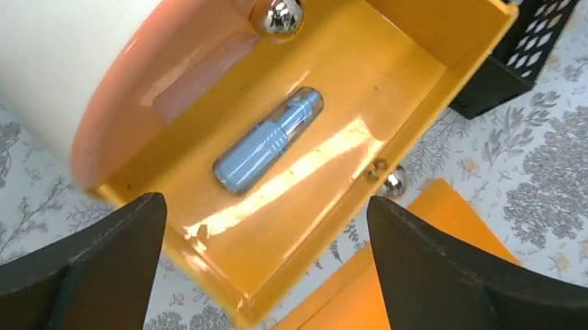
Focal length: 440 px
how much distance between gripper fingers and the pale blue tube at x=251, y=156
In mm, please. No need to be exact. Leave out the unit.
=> 118
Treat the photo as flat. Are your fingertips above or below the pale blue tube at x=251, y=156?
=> below
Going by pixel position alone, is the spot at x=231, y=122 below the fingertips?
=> no
